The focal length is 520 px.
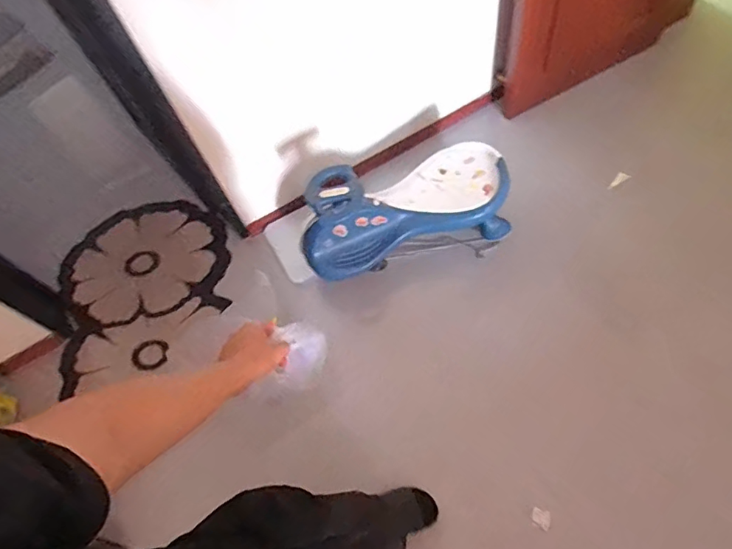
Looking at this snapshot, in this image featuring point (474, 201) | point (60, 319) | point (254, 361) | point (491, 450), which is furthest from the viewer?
point (491, 450)

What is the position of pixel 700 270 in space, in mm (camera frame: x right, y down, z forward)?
(1377, -17, 2031)

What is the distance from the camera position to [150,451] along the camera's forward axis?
0.470 m

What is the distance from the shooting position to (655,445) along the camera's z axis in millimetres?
1970

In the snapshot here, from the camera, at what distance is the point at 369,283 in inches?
77.06

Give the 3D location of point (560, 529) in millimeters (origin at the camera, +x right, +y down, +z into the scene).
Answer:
(774, 1014, 2010)

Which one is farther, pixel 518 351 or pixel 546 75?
pixel 518 351

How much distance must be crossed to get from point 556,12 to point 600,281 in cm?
119.8

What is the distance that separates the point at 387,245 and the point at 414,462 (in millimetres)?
1171

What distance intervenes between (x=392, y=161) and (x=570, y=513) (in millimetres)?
1527

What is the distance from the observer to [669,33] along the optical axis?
1.968 m

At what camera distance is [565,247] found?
2.414m

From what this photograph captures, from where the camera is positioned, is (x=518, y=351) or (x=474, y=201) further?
(x=518, y=351)

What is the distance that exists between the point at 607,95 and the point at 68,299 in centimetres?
212.9

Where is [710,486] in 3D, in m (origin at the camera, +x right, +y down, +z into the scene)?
(1.240, 0.765, 1.775)

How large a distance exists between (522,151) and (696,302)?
951mm

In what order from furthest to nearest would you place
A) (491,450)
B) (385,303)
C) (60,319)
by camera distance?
1. (491,450)
2. (385,303)
3. (60,319)

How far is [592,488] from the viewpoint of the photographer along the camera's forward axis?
202.7 centimetres

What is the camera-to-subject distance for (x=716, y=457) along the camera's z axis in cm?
181.5

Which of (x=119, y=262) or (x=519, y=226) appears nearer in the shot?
(x=119, y=262)

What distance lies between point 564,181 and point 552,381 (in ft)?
3.031

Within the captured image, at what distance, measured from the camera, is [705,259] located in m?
2.026

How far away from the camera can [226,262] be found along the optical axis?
5.910ft
